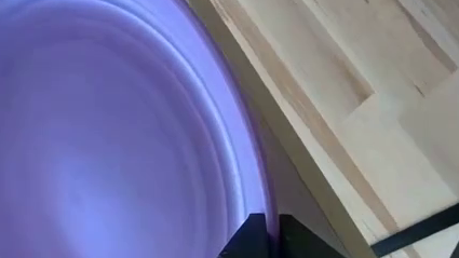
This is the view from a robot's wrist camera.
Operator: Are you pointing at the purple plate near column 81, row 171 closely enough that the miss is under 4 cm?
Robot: no
